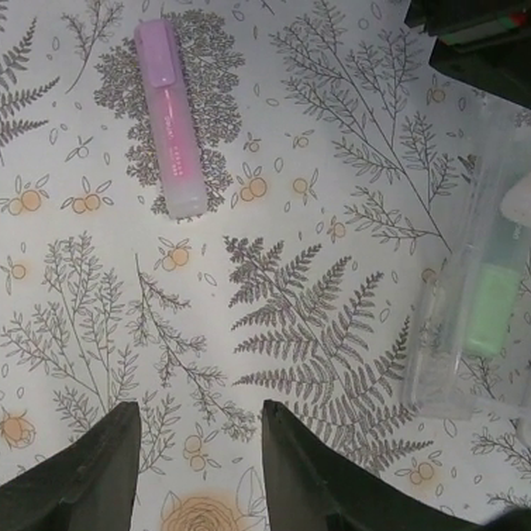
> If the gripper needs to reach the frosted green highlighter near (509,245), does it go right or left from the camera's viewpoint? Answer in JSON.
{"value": "right"}
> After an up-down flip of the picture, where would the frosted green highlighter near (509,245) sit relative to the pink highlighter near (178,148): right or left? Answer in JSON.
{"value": "right"}
